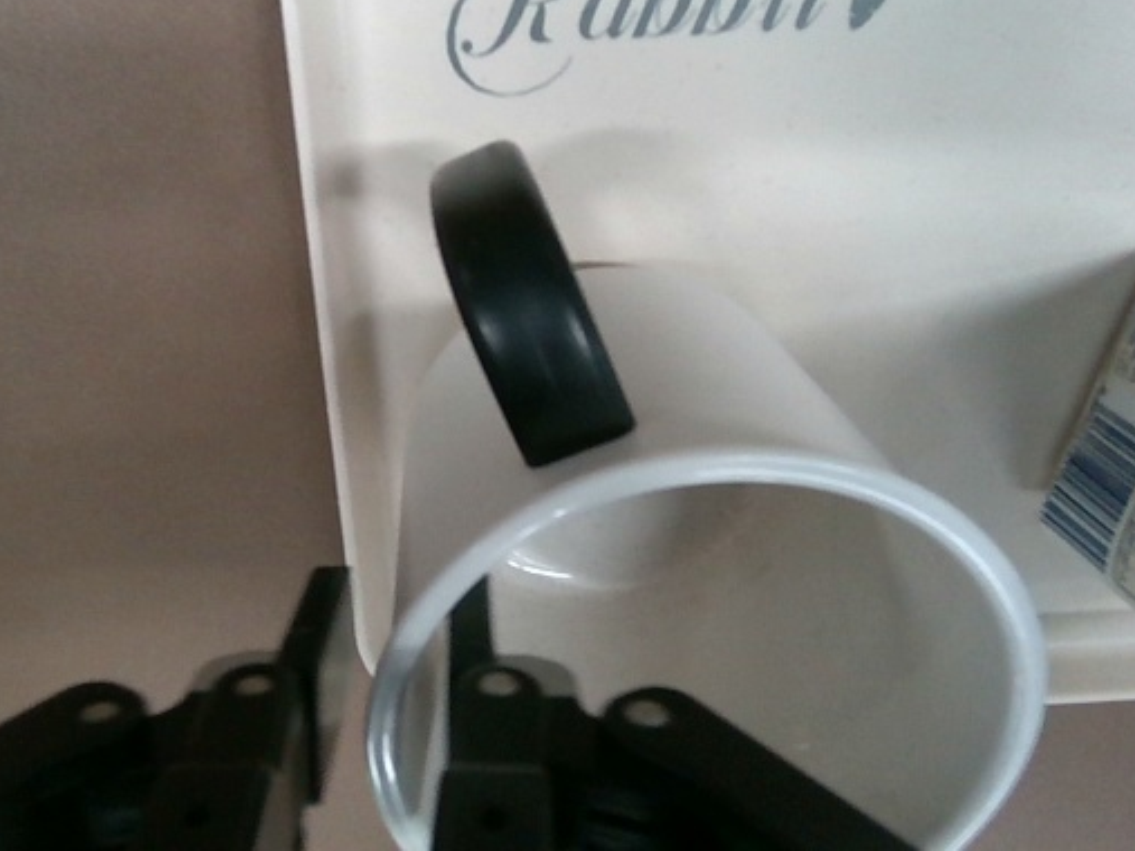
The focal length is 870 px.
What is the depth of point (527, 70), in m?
0.169
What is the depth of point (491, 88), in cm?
17.0
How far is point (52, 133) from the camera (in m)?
0.174
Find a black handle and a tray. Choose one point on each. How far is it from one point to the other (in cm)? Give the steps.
Black handle: at (520, 301), depth ≈ 11.1 cm
Tray: at (809, 39), depth ≈ 16.7 cm
Gap across the image ≈ 8.0 cm
Depth gap = 16.7 − 11.1 = 5.6 cm
Distance = √(gap across the image² + depth gap²) = √(8.0² + 5.6²) = 9.8 cm
